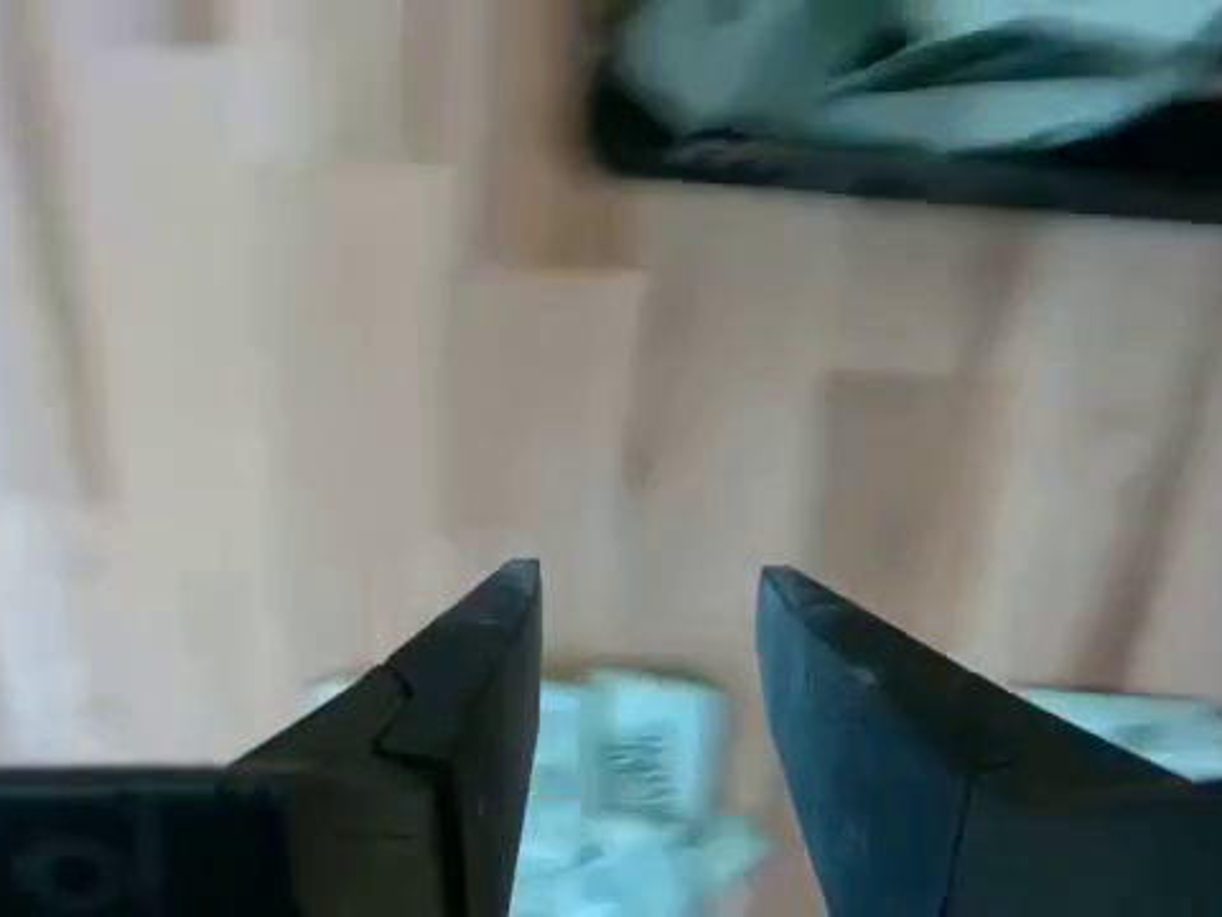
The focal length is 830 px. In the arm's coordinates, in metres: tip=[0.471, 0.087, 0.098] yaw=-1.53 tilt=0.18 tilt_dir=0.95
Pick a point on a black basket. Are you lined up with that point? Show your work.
Black basket: at (1205, 164)
Spot straight below the gripper: (684, 460)
Error right in the picture ≈ 0.100 m
Error up in the picture ≈ 0.064 m
Picture right, in the arm's axes = (cos(yaw), sin(yaw)) = (cos(-1.53), sin(-1.53)) = (0.041, -0.999)
Picture up, in the arm's axes = (-sin(yaw), cos(yaw)) = (0.999, 0.041)
Move = error right × picture right + error up × picture up = 0.100 × (0.041, -0.999) + 0.064 × (0.999, 0.041) = (0.068, -0.097) m
New position = tip + move = (0.471, 0.087) + (0.068, -0.097) = (0.539, -0.010) m
Length of the move = √(0.068² + (-0.097)²) = 0.118 m
Lined up (within 0.02 m)? 0.118 ≥ 0.02, so no
